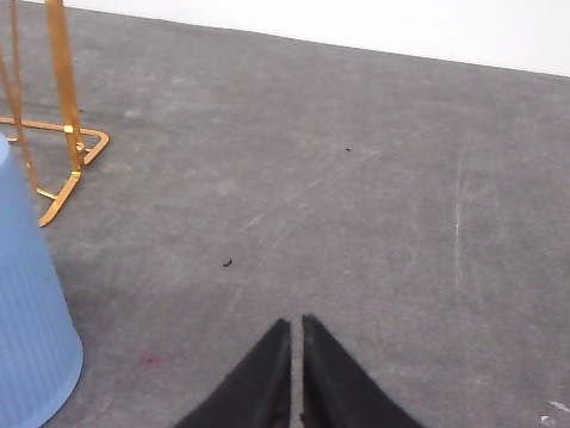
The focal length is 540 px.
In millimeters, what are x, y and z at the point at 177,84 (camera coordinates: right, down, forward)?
(-104, -126, 522)

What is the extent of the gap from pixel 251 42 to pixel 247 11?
42 mm

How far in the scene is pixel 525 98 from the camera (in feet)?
1.952

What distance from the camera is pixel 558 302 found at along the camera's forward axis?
31.6 centimetres

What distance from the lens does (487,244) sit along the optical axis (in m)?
0.355

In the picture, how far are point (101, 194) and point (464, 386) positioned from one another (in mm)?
247

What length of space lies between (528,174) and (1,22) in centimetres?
57.7

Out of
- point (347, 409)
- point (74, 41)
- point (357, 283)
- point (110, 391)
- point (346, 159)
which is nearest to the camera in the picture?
point (347, 409)

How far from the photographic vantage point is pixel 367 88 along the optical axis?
570 mm

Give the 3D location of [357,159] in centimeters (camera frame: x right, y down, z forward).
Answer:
(5.9, -4.5, 43.6)

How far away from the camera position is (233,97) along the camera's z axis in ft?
1.681

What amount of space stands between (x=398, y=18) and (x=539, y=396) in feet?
1.663

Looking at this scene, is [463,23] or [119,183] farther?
[463,23]

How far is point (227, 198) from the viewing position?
14.54 inches

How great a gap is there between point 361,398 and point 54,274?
17.4cm

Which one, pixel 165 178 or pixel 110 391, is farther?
pixel 165 178

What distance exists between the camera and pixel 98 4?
2.232 ft

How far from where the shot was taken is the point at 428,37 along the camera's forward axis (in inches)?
25.82

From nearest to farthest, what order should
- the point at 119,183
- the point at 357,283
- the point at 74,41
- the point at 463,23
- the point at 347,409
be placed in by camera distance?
the point at 347,409
the point at 357,283
the point at 119,183
the point at 74,41
the point at 463,23

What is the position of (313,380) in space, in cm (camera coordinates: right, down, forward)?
(0.5, 3.0, 9.6)

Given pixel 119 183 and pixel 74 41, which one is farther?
pixel 74 41

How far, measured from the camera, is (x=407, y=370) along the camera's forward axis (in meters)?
0.263
